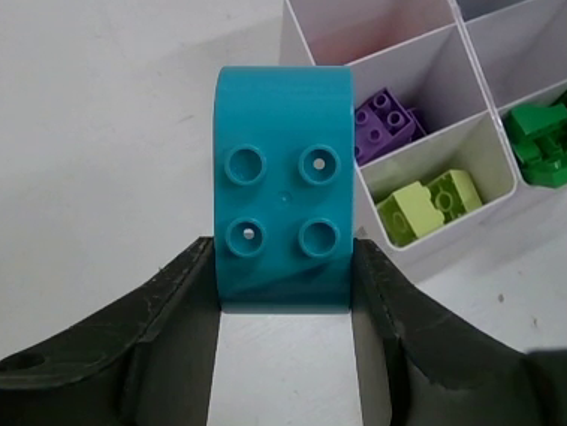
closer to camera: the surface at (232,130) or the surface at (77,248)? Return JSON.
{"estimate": "surface at (232,130)"}
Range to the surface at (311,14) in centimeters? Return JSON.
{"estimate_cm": 33.8}
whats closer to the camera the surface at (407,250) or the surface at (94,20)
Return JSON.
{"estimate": "surface at (407,250)"}
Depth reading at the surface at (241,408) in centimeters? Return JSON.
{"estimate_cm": 35.5}
